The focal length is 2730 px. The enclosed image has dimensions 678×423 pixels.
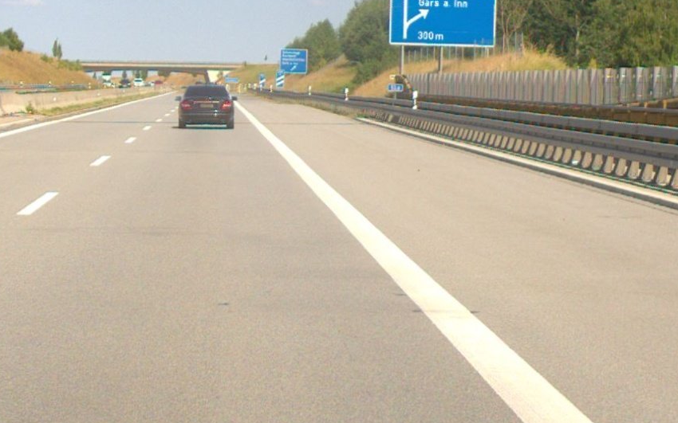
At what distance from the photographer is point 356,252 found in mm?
23739

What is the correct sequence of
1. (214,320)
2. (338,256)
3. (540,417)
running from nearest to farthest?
(540,417), (214,320), (338,256)

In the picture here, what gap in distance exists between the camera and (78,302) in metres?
18.3

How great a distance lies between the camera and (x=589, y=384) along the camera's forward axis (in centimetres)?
1367

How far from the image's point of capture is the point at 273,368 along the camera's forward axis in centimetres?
1426

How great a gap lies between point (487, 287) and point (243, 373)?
20.1ft

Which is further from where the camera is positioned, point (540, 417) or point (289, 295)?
point (289, 295)

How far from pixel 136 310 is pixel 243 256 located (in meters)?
5.69

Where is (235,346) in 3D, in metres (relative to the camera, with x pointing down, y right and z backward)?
(0.75, -0.58, -15.39)

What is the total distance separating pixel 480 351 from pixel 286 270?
20.6 ft

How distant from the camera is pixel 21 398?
12721 mm

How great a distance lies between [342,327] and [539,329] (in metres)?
1.19

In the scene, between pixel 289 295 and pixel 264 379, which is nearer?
pixel 264 379

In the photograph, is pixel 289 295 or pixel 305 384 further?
pixel 289 295

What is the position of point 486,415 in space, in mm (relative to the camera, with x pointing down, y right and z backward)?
(912, 665, -12367)

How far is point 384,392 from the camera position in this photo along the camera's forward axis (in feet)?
43.5

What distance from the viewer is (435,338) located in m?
16.0

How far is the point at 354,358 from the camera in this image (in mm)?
14889

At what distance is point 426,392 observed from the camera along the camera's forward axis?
13.3m

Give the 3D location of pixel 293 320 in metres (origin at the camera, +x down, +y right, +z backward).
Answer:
(0.67, -0.28, -17.01)

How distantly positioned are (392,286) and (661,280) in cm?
218

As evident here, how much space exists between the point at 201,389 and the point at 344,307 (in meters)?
5.02

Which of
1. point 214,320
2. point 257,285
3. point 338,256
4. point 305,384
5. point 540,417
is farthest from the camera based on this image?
point 338,256
